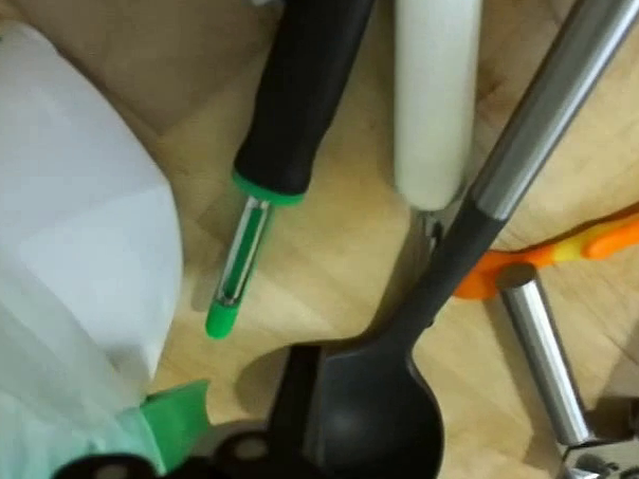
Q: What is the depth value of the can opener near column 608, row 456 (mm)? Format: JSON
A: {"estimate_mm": 377}
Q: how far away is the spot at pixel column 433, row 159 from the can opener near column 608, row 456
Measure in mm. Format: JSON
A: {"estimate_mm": 190}
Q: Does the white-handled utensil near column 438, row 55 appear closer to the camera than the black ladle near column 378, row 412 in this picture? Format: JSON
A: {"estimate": true}
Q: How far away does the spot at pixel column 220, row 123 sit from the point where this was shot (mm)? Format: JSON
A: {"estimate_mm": 322}
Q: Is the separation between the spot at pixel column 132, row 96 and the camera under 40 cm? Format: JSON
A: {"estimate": true}
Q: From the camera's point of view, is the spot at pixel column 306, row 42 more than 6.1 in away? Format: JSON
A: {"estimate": true}
